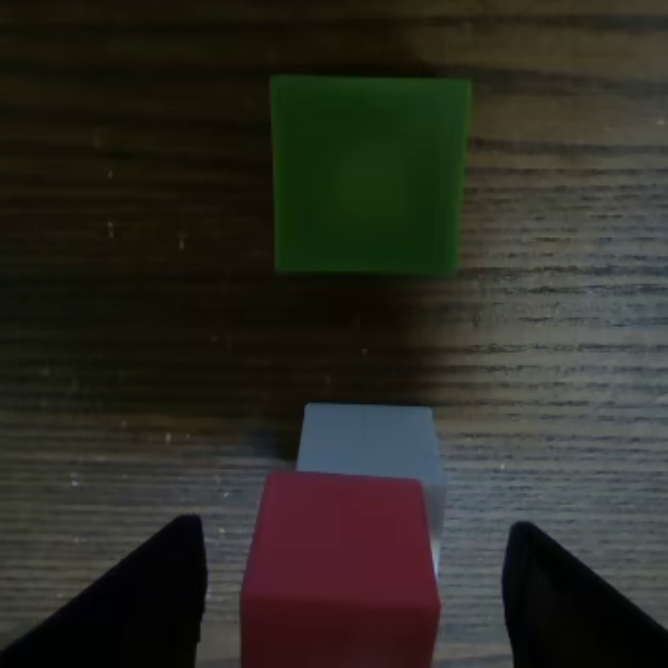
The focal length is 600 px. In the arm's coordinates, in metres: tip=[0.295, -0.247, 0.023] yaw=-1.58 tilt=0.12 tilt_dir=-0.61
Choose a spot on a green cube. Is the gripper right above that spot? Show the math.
Green cube: pixel (370, 171)
Where the gripper would land: (348, 557)
Offset right in the image ≈ 0.004 m
Offset up in the image ≈ 0.059 m
Image right, in the arm's axes = (cos(yaw), sin(yaw)) = (cos(-1.58), sin(-1.58)) = (-0.009, -1.000)
Image up, in the arm's axes = (-sin(yaw), cos(yaw)) = (1.000, -0.009)
Move = offset right · image right + offset up · image up = 0.004 · (-0.009, -1.000) + 0.059 · (1.000, -0.009) = (0.059, -0.005) m
New position = tip + move = (0.295, -0.247) + (0.059, -0.005) = (0.354, -0.252) m
Distance to move = √(0.059² + (-0.005)²) = 0.059 m
Lined up (within 0.02 m)? 0.059 ≥ 0.02, so no
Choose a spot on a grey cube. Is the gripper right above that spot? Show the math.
Grey cube: pixel (373, 446)
Where the gripper would land: (348, 557)
Offset right in the image ≈ 0.005 m
Offset up in the image ≈ 0.010 m
Image right, in the arm's axes = (cos(yaw), sin(yaw)) = (cos(-1.58), sin(-1.58)) = (-0.009, -1.000)
Image up, in the arm's axes = (-sin(yaw), cos(yaw)) = (1.000, -0.009)
Move = offset right · image right + offset up · image up = 0.005 · (-0.009, -1.000) + 0.010 · (1.000, -0.009) = (0.010, -0.005) m
New position = tip + move = (0.295, -0.247) + (0.010, -0.005) = (0.305, -0.252) m
Distance to move = √(0.010² + (-0.005)²) = 0.011 m
Lined up (within 0.02 m)? 0.011 < 0.02, so yes
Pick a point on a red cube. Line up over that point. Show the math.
Red cube: pixel (336, 568)
Where the gripper would land: (348, 557)
Offset right in the image ≈ -0.001 m
Offset up in the image ≈ 0.011 m
Image right, in the arm's axes = (cos(yaw), sin(yaw)) = (cos(-1.58), sin(-1.58)) = (-0.009, -1.000)
Image up, in the arm's axes = (-sin(yaw), cos(yaw)) = (1.000, -0.009)
Move = offset right · image right + offset up · image up = -0.001 · (-0.009, -1.000) + 0.011 · (1.000, -0.009) = (0.011, 0.001) m
New position = tip + move = (0.295, -0.247) + (0.011, 0.001) = (0.306, -0.246) m
Distance to move = √(0.011² + 0.001²) = 0.011 m
Lined up already (within 0.02 m)? 0.011 < 0.02, so yes
